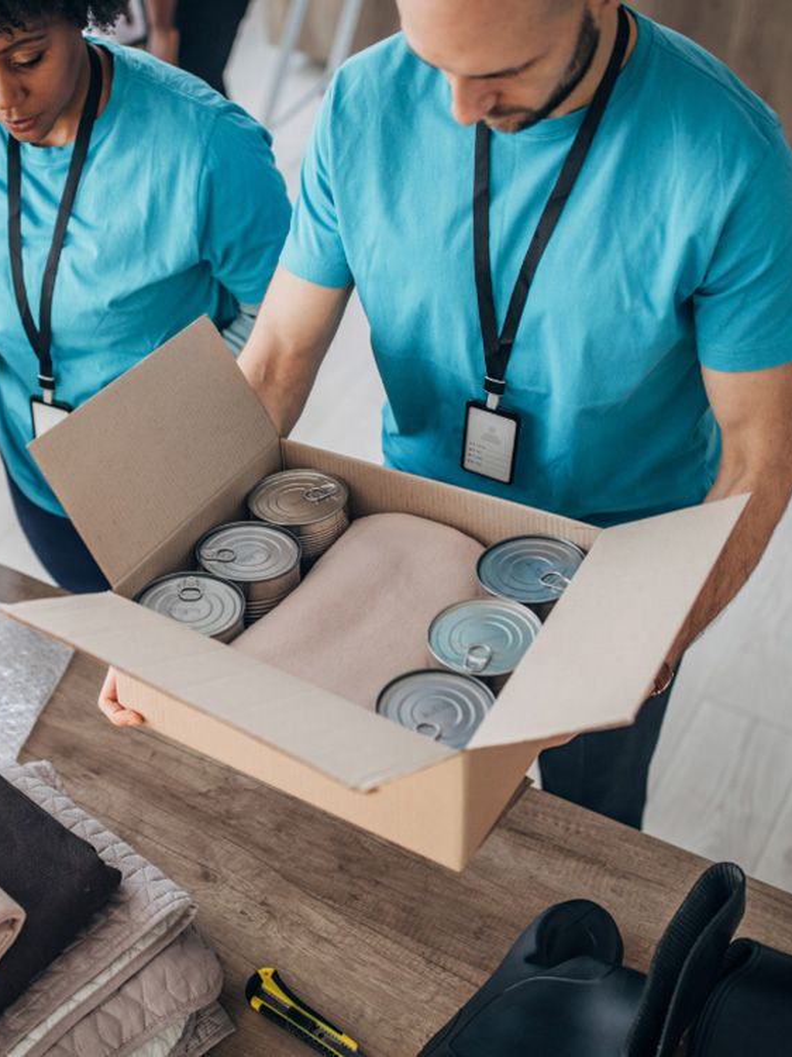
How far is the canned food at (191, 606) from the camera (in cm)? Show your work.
Edges: (150, 583), (244, 628)
Physical span: about 9.8 cm
Apparent span = sqrt((244 - 150)^2 + (628 - 583)^2) = 104 px
Focal length: about 1280 px
Depth = focal length * physical span / apparent span = 1280 * 9.8 / 104 = 120.6 cm
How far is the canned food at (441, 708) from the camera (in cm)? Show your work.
Edges: (388, 682), (481, 723)
Physical span: about 8.5 cm
Apparent span = sqrt((481 - 388)^2 + (723 - 682)^2) = 102 px
Depth = focal length * physical span / apparent span = 1280 * 8.5 / 102 = 106.7 cm
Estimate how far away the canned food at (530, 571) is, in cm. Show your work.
Edges: (476, 563), (582, 562)
Physical span: about 9.8 cm
Apparent span = sqrt((582 - 476)^2 + (563 - 562)^2) = 106 px
Depth = focal length * physical span / apparent span = 1280 * 9.8 / 106 = 118.3 cm
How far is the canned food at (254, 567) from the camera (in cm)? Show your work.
Edges: (211, 530), (275, 607)
Physical span: about 9.8 cm
Apparent span = sqrt((275 - 211)^2 + (607 - 530)^2) = 100 px
Depth = focal length * physical span / apparent span = 1280 * 9.8 / 100 = 125.4 cm
